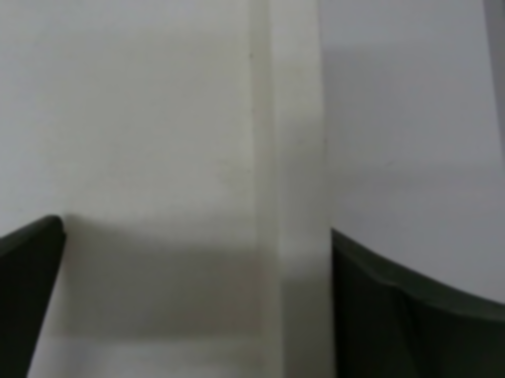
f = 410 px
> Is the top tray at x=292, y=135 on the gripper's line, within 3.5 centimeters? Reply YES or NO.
NO
